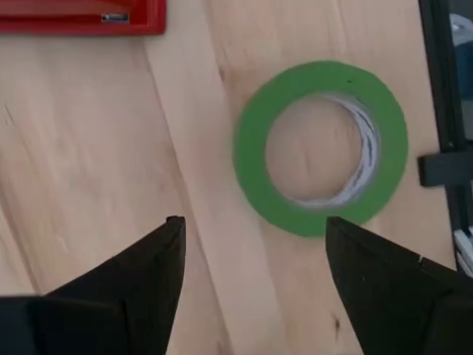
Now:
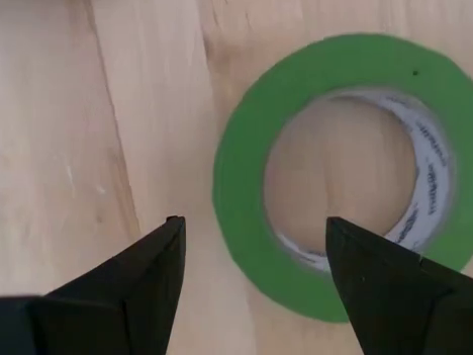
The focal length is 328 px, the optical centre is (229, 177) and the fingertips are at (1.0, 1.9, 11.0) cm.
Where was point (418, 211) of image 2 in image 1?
[364, 166]
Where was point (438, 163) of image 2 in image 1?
[371, 135]
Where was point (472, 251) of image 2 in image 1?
[395, 187]
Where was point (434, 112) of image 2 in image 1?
[365, 106]
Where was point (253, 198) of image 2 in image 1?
[260, 166]
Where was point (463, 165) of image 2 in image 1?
[384, 137]
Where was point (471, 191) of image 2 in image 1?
[391, 150]
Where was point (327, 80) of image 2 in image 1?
[299, 92]
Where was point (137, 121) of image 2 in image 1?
[181, 125]
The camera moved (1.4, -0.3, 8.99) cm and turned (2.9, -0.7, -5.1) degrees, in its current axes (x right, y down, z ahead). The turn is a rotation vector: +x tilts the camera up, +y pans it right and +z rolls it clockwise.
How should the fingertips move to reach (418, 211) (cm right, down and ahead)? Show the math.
Same point in image 1: (364, 166)
Lens distortion: small
With the camera's turn undone = (364, 166) rotated by (-2.9, 0.7, 5.1) degrees = (368, 195)
Parallax in x = 368 − 418 = -50 px
Pixels from centre = 368 − 229 = 139 px
Depth = (focal length × move right − pixels from centre × move ahead) / parallax = (328 × 1.4 − 139 × 8.99) / (-50) = (459.2 − 1249.61) / (-50) = -790.41 / (-50) = 15.8 cm
Right of the camera = (x − centre x) × depth / focal length = (418 − 229) × 15.8 / 328 = 9.1 cm
Down from the camera = (y − centre y) × depth / focal length = (211 − 177) × 15.8 / 328 = 1.6 cm
From the fingertips = (right, down, depth) − fingertips = (9.1, 1.6, 15.8) − (1.0, 1.9, 11.0) = (8.1, -0.3, 4.8) cm
Would the fingertips close on that exact spot? no
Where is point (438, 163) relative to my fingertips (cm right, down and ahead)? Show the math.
Same point in image 1: (371, 135)
Lens distortion: small
With the camera's turn undone = (371, 135) rotated by (-2.9, 0.7, 5.1) degrees = (378, 165)
Parallax in x = 378 − 438 = -60 px
Pixels from centre = 378 − 229 = 149 px
Depth = (focal length × move right − pixels from centre × move ahead) / parallax = (328 × 1.4 − 149 × 8.99) / (-60) = (459.2 − 1339.51) / (-60) = -880.31 / (-60) = 14.7 cm
Right of the camera = (x − centre x) × depth / focal length = (438 − 229) × 14.7 / 328 = 9.4 cm
Down from the camera = (y − centre y) × depth / focal length = (163 − 177) × 14.7 / 328 = -0.6 cm
From the fingertips = (right, down, depth) − fingertips = (9.4, -0.6, 14.7) − (1.0, 1.9, 11.0) = (8.4, -2.5, 3.7) cm
Would the fingertips close on that exact spot? no
